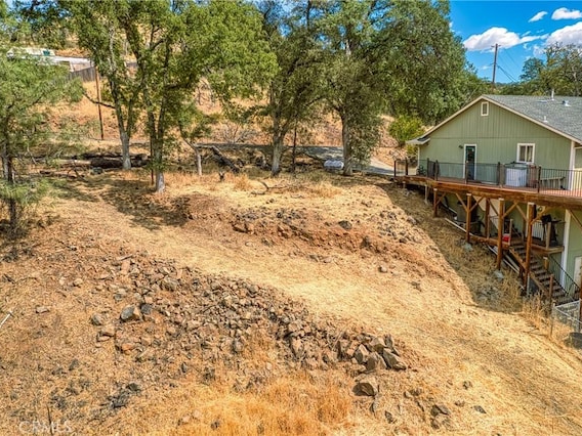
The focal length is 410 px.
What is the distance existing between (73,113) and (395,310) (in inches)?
1247

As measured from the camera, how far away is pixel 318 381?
871 centimetres

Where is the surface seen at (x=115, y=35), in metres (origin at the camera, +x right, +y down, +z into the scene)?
(-8.29, -8.65, 19.64)

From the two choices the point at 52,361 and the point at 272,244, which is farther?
the point at 272,244

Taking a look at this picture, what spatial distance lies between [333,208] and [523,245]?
23.9 feet

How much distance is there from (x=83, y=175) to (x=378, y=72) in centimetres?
1690

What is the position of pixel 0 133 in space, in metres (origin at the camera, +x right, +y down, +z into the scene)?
(-8.68, -2.53, 12.51)

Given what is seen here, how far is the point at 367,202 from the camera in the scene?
18.0m

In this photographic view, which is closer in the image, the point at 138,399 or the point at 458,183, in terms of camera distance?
the point at 138,399

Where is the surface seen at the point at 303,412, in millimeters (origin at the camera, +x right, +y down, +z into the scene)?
(252, 3762, 7910)

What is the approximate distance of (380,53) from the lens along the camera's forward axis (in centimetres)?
2288

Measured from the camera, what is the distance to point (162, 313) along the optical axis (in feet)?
34.9

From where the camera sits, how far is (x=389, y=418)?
307 inches

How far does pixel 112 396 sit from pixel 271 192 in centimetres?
1123

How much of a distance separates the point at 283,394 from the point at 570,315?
33.4 feet

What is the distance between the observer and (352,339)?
9.46 meters

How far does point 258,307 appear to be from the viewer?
34.9ft

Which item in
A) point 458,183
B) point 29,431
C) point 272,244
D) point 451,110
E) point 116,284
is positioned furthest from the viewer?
point 451,110

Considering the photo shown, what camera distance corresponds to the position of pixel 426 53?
2351 centimetres

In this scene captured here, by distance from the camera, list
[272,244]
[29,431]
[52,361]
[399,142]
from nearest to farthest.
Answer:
[29,431] → [52,361] → [272,244] → [399,142]

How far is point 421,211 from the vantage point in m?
18.4

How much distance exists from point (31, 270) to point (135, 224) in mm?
3814
